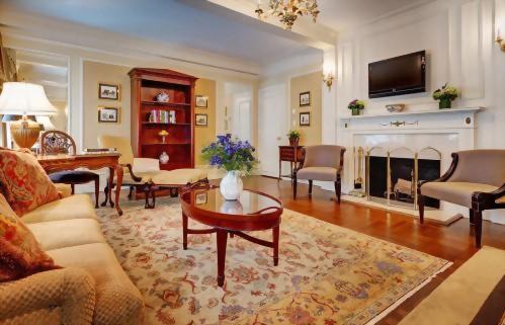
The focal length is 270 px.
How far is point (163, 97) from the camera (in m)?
5.154
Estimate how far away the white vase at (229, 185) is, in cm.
219.9
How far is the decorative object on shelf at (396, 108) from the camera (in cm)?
382.4
